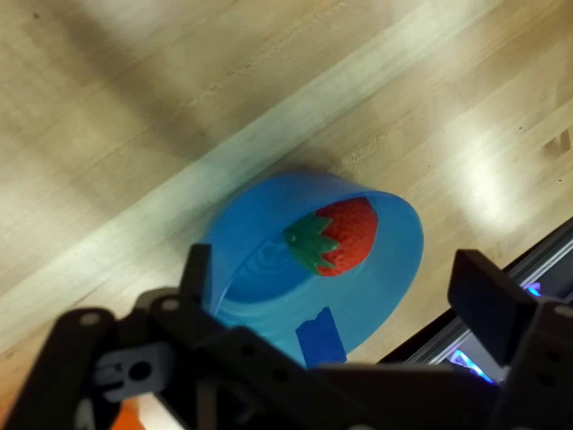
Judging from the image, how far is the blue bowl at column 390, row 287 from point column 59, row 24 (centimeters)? 20.5 cm
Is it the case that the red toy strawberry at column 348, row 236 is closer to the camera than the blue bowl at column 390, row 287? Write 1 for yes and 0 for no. 1
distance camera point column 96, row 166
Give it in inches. 6.8 in
